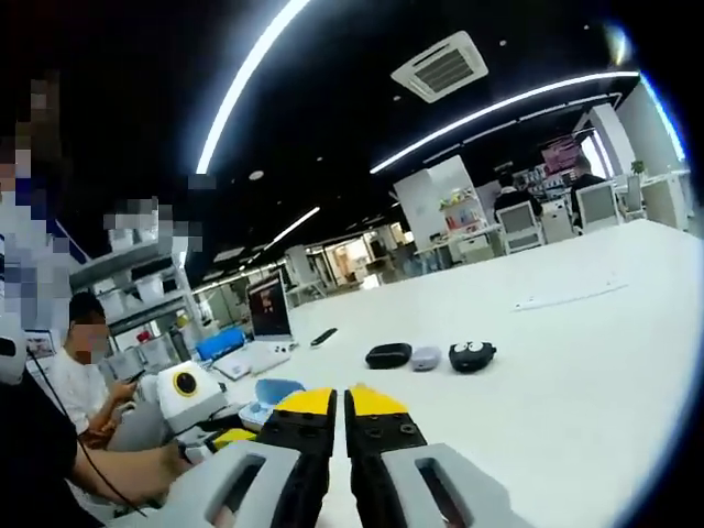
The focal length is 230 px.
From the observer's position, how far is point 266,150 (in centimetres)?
250.4

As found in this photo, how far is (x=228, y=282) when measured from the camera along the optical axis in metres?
5.28

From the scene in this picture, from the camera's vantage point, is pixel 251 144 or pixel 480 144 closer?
pixel 251 144

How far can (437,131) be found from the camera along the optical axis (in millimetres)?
3047

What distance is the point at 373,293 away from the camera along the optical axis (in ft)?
3.87

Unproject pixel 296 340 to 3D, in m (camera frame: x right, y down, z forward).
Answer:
(-0.156, 0.204, 0.746)

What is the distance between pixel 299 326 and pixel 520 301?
2.944 ft

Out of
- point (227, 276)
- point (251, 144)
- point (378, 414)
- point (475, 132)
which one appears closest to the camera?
point (378, 414)

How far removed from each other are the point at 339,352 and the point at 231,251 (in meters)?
5.18

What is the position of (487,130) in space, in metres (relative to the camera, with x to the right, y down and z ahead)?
(3.004, -3.102, 3.388)

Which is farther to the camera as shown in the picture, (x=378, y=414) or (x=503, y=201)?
(x=503, y=201)

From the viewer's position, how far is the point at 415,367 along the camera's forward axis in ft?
1.14

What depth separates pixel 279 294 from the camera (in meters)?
0.76

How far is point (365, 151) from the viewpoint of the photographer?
3.37 meters

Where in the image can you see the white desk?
(572, 341)

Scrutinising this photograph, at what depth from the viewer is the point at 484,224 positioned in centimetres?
312.2

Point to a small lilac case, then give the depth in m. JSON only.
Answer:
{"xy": [425, 358], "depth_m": 0.340}

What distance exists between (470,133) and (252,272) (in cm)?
581.2

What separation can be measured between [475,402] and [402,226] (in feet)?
18.35
